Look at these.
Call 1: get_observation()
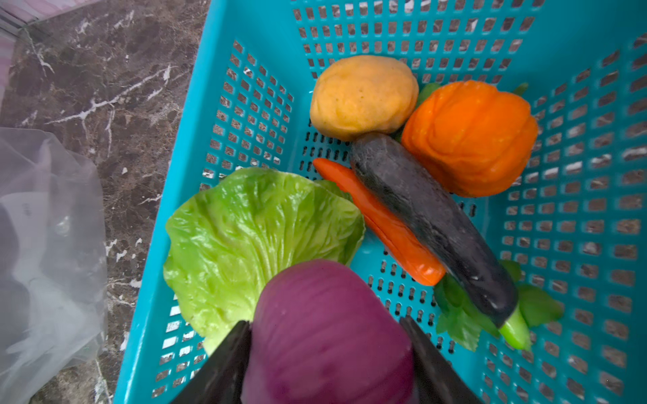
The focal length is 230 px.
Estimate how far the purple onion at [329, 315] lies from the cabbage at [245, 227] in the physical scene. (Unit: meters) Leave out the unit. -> 0.074
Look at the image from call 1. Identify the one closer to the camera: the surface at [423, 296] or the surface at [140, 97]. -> surface at [423, 296]
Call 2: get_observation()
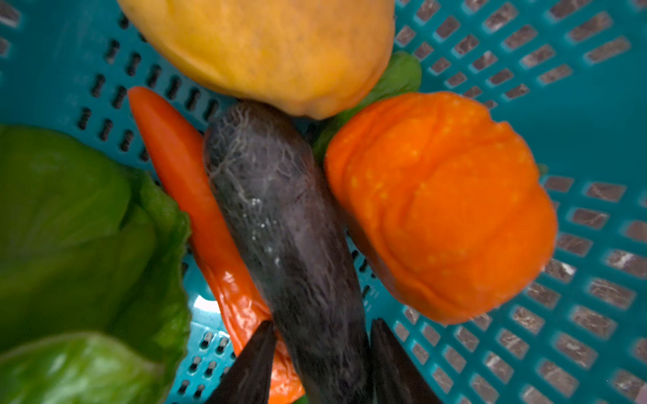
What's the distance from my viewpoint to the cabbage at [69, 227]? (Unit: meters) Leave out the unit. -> 0.062
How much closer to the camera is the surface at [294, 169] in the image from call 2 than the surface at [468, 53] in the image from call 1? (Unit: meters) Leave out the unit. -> 0.101
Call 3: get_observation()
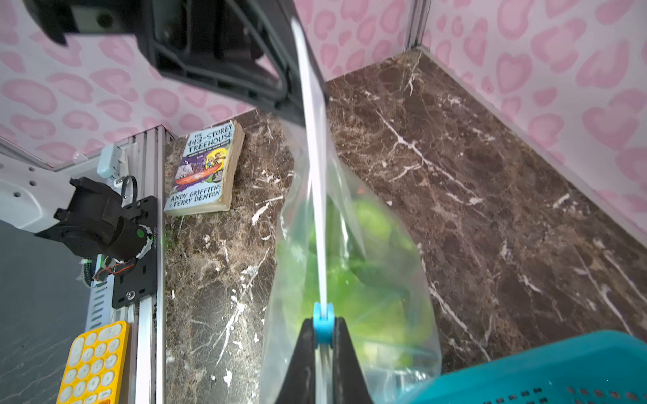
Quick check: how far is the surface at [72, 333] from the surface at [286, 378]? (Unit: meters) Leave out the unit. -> 0.520
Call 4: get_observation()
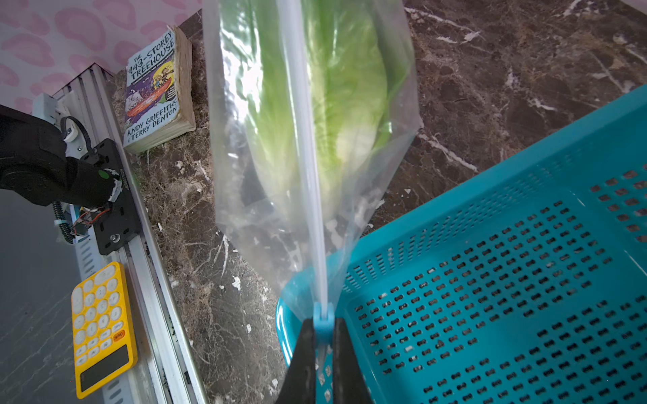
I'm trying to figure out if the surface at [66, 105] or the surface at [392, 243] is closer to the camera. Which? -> surface at [392, 243]
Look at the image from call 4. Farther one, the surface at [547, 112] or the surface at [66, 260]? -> surface at [66, 260]
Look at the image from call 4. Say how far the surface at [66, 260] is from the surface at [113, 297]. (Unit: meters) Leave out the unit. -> 0.145
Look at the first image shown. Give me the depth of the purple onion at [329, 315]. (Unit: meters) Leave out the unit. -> 0.072
